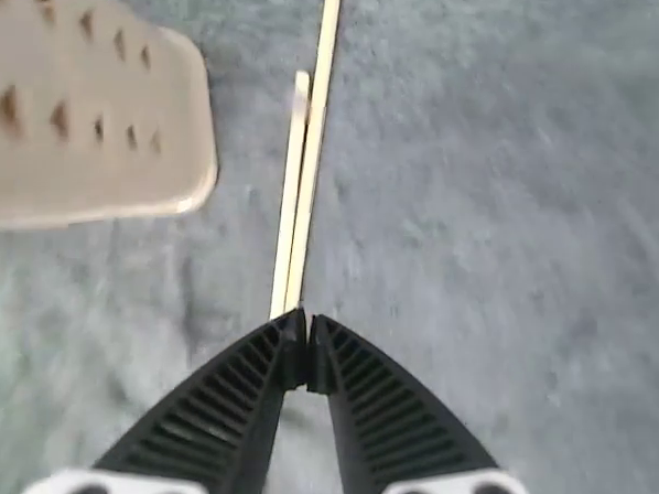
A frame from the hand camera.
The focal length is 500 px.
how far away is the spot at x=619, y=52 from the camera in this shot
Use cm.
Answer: It's about 19.1 centimeters away.
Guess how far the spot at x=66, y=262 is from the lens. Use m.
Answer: Maybe 0.231 meters.
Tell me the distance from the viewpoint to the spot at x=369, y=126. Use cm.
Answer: Close to 20.7 centimeters.
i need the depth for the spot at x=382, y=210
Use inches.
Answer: That's 8.3 inches.
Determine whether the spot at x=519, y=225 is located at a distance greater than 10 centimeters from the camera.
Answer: yes
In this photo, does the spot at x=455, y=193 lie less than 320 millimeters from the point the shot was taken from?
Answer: yes
